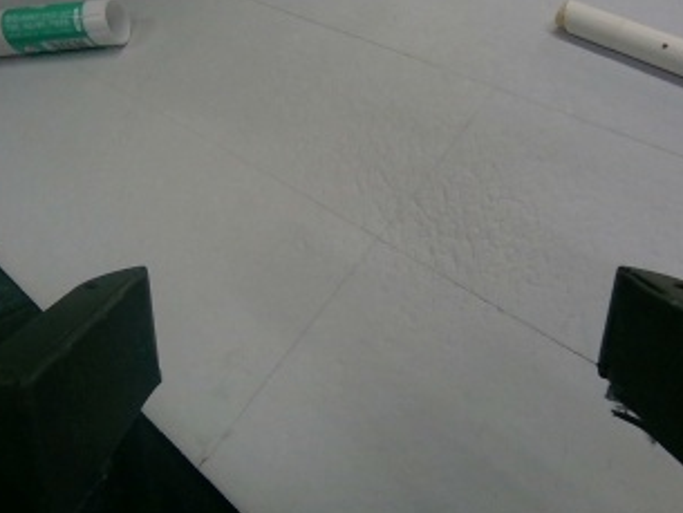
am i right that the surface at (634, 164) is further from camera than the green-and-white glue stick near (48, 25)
No
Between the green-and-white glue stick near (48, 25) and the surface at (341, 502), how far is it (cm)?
Roughly 29.9 cm.
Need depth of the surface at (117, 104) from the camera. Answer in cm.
Looks like 26.8 cm.
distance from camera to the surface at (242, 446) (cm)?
17.3 cm from the camera.
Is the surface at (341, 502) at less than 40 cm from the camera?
Yes
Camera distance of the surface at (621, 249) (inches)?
About 7.1 in.
